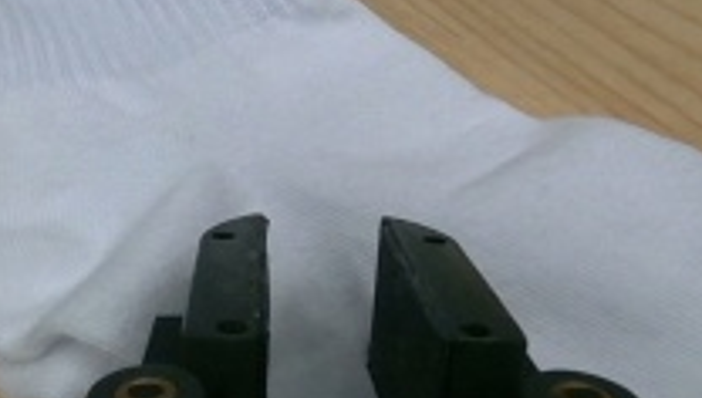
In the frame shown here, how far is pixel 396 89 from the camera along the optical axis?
14.2 centimetres

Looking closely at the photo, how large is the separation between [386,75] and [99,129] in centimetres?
5.5

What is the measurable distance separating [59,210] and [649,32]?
0.120m

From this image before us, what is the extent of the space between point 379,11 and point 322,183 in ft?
0.162

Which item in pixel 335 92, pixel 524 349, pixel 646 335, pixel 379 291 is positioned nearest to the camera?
pixel 524 349

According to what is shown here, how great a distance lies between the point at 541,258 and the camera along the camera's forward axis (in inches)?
4.98

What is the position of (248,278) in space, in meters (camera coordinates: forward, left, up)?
(0.083, 0.012, -0.009)

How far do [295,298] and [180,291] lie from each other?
16 mm

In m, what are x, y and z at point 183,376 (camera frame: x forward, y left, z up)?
(0.068, 0.016, -0.017)

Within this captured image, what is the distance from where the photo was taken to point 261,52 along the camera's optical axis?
14.5cm

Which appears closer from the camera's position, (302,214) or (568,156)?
(302,214)

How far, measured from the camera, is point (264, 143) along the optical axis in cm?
13.4

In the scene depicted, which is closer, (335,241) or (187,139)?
(335,241)

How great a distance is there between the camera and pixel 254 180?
12.8cm

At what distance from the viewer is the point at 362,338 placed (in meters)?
0.100

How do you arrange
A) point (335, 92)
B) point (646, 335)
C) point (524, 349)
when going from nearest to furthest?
point (524, 349), point (646, 335), point (335, 92)

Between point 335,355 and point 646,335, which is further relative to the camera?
point 646,335

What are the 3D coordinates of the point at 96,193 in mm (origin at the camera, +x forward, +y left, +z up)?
(123, 44, 1)

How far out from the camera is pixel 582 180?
0.439 feet

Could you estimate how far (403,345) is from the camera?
84mm

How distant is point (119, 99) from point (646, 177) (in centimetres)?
9.6

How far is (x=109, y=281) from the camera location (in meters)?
0.098
